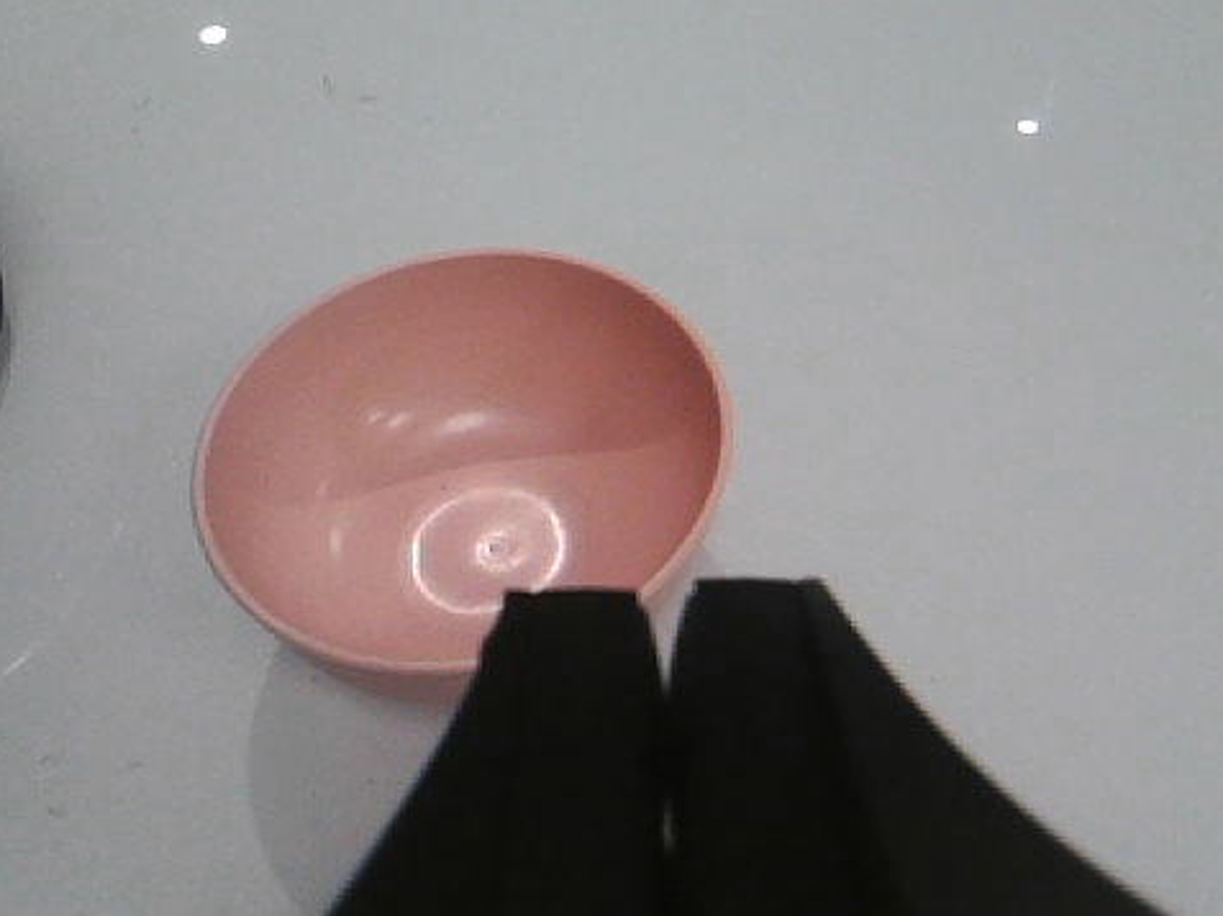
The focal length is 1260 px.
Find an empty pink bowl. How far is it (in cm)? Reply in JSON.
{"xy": [467, 458], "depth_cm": 36.8}
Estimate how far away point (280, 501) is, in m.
0.338
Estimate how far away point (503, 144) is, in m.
0.496
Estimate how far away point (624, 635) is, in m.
0.101
